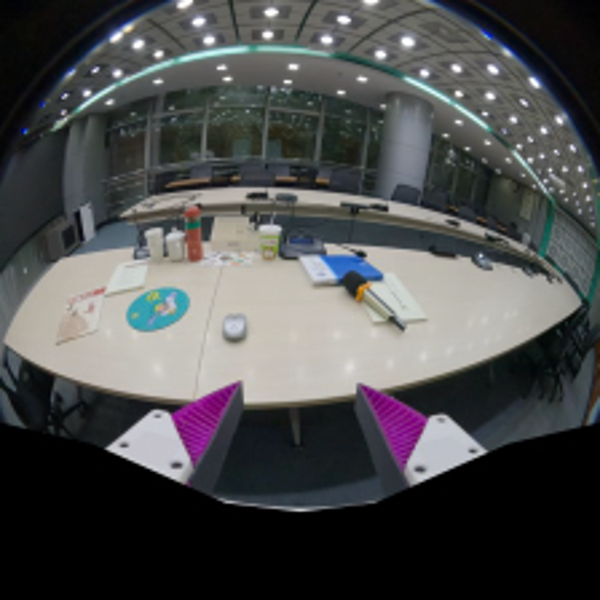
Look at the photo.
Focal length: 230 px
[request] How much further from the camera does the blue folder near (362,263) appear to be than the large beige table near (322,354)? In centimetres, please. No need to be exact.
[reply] 39 centimeters
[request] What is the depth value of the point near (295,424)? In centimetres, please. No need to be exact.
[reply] 107 centimeters
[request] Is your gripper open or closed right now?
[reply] It is open.
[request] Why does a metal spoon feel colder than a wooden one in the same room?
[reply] Metal conducts heat away from your hand faster than wood does.
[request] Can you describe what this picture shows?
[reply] It shows a wide fisheye view of a conference room, with various objects scattered on a pale curved table.
